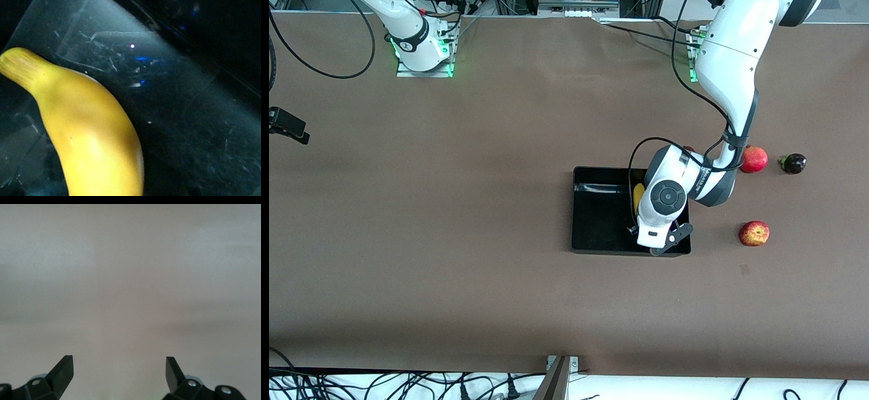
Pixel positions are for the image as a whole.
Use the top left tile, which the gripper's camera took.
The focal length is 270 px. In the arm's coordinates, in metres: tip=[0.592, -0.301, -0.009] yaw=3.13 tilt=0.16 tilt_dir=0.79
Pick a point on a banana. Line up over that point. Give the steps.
Banana: pixel (94, 160)
Where the gripper would land: (106, 195)
Gap right in the picture ~ 0.002 m
Gap up in the picture ~ 0.040 m
Picture right, in the arm's axes = (cos(yaw), sin(yaw)) = (cos(3.13), sin(3.13)) = (-1.000, 0.012)
Picture up, in the arm's axes = (-sin(yaw), cos(yaw)) = (-0.012, -1.000)
Move = gap right * picture right + gap up * picture up = 0.002 * (-1.000, 0.012) + 0.040 * (-0.012, -1.000) = (-0.002, -0.040) m
Goal = tip + move = (0.592, -0.301) + (-0.002, -0.040) = (0.590, -0.341) m
Length of the move = sqrt((-0.002)**2 + (-0.040)**2) = 0.040 m
Lined up to begin with (within 0.02 m)? 0.040 >= 0.02, so no
